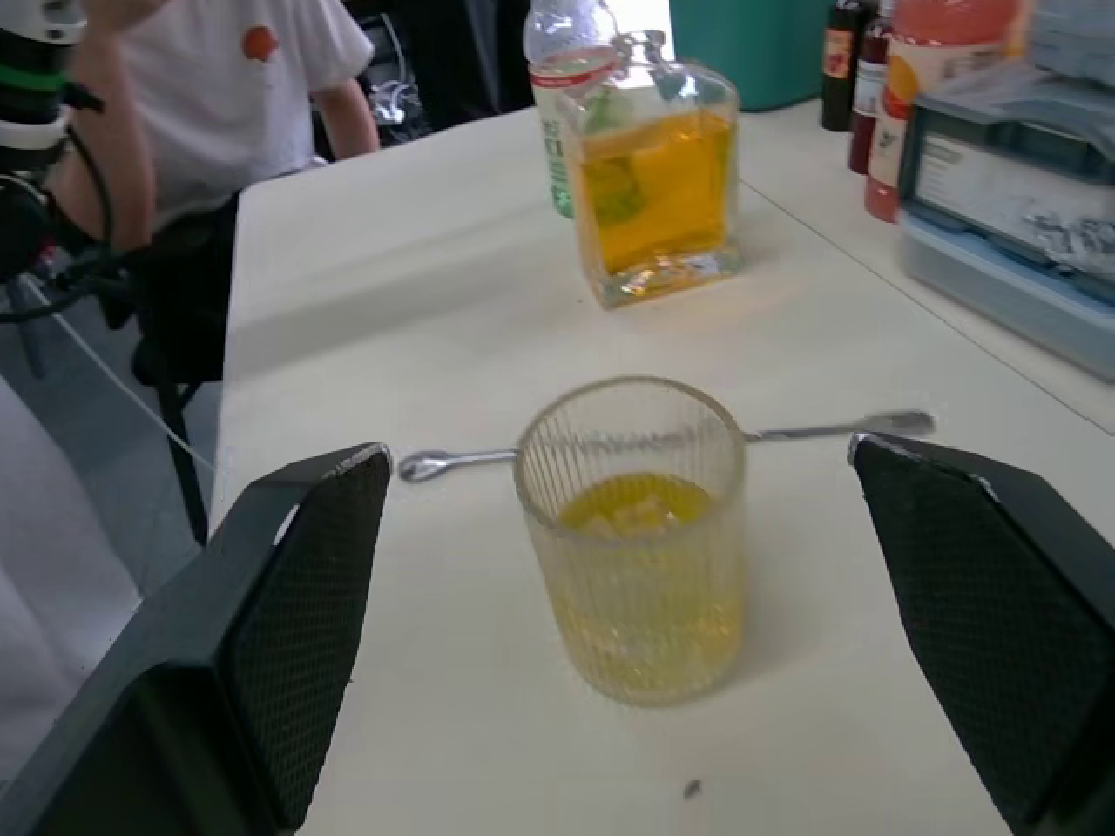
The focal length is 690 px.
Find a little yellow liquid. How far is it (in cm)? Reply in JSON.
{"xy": [652, 626], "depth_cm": 20.0}
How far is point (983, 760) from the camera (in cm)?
7.3
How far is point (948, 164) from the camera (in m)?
0.348
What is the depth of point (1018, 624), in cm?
6.7
